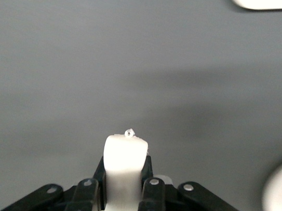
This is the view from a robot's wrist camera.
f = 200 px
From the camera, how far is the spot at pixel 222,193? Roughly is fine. Close to 412 millimetres.
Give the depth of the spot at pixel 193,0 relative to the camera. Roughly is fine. Somewhere near 287 millimetres.
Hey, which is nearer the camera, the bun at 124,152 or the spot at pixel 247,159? The closer one is the bun at 124,152.
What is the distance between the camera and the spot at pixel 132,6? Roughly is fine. Close to 285 millimetres.
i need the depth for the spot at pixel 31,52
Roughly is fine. Close to 300 millimetres.
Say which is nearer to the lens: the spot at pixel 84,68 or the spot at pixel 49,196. Pretty sure it's the spot at pixel 49,196.
